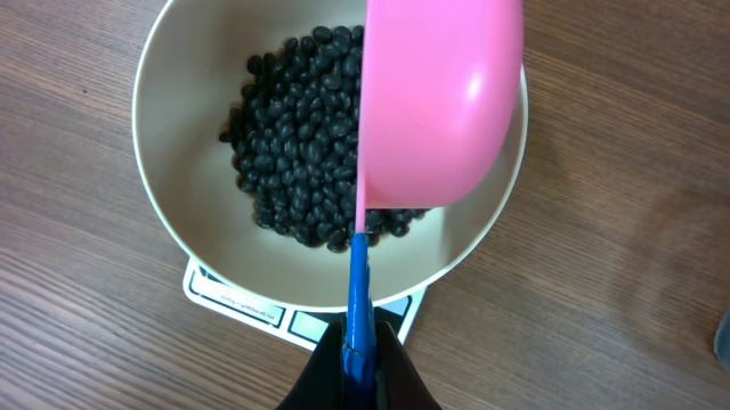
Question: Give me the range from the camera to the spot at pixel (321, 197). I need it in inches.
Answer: 8.0 inches or so.

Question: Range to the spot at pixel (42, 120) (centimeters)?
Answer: About 27.1 centimeters from the camera.

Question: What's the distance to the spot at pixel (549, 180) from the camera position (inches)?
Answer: Maybe 9.8 inches.

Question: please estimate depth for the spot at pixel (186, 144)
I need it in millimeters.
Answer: It's 183 millimeters away.

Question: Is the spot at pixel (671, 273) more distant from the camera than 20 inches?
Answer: no

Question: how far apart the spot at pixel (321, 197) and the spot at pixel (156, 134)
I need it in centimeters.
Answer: Roughly 8.4 centimeters in a straight line.

